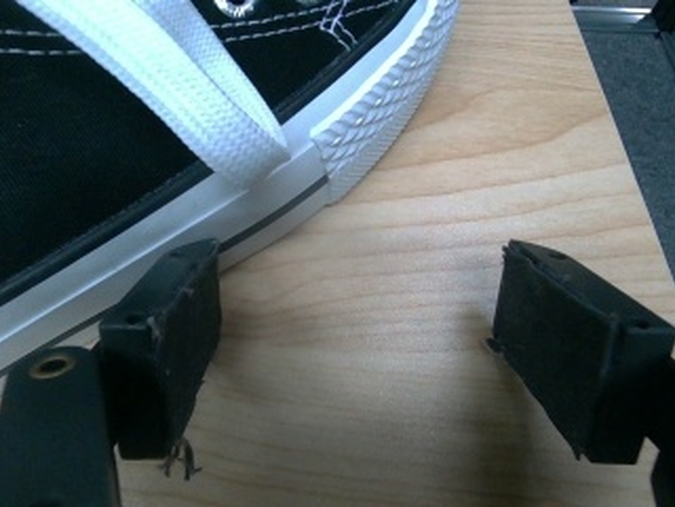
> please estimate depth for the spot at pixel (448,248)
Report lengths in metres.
0.118 m from the camera.
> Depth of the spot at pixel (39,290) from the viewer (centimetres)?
The spot at pixel (39,290) sits about 7.9 cm away.
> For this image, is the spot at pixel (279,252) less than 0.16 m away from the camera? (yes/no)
yes
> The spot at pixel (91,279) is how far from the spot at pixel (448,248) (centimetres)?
Approximately 8.2 cm.
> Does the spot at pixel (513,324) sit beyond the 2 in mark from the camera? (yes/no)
yes
